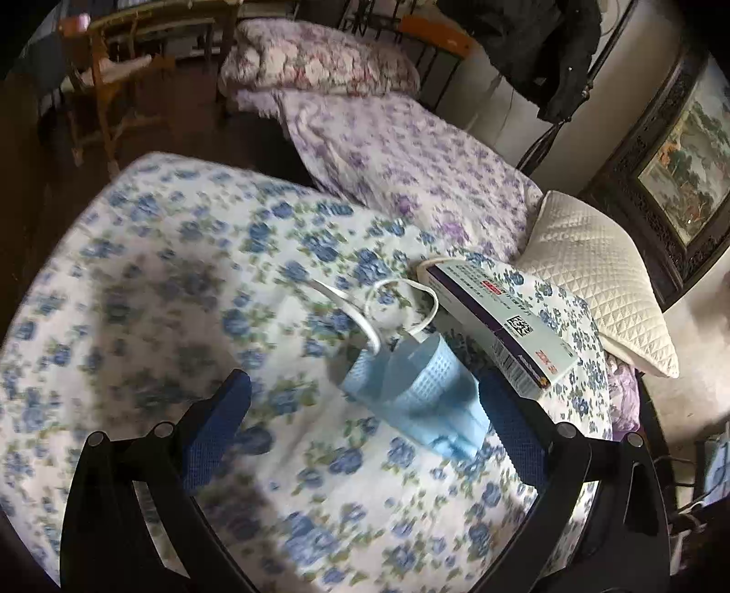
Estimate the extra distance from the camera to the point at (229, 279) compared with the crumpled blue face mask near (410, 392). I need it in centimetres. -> 3.9 centimeters
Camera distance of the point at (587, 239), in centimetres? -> 52.1 centimeters
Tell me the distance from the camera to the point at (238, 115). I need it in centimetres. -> 119.4 centimeters
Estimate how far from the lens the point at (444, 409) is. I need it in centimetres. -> 10.7 centimeters
